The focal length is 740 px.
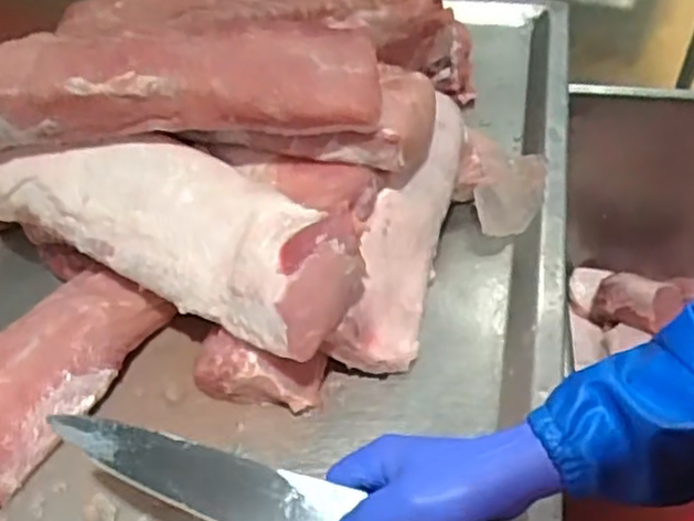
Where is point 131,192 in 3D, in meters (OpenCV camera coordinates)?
(-0.196, -0.062, 0.668)

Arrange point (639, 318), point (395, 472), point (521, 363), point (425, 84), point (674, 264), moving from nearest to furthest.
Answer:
point (395, 472) < point (521, 363) < point (425, 84) < point (639, 318) < point (674, 264)

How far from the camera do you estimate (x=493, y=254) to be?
79.4 centimetres

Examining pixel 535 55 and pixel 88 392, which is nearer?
pixel 88 392

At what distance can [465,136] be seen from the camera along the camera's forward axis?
822 mm

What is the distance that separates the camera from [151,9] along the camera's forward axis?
0.867 m

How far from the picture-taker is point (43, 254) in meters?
0.775

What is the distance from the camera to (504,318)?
2.428 ft

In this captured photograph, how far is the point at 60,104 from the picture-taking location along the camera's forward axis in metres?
0.645

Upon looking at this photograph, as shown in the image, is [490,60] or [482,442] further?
[490,60]

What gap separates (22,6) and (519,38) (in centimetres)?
86.6

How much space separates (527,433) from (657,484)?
0.074 metres

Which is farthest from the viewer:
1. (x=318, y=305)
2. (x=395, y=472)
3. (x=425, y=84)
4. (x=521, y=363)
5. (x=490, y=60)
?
(x=490, y=60)

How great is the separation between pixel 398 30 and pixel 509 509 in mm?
615

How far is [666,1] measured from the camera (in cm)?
182.7

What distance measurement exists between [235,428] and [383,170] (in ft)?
0.908

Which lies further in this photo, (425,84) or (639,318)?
(639,318)

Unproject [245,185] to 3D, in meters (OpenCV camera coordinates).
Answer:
(-0.092, -0.068, 0.670)

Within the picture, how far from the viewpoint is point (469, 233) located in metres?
0.811

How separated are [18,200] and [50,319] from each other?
122 millimetres

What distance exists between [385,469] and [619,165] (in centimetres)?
102.2

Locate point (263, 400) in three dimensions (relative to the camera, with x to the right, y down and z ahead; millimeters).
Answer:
(-76, 126, 669)

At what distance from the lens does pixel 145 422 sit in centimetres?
66.5
